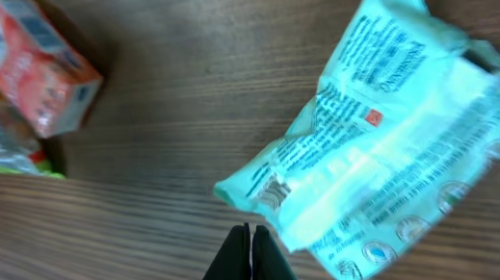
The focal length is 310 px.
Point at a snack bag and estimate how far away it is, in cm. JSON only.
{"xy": [421, 111], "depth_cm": 10.3}
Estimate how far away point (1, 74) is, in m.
0.190
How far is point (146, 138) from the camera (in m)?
0.198
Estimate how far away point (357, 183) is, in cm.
11.9
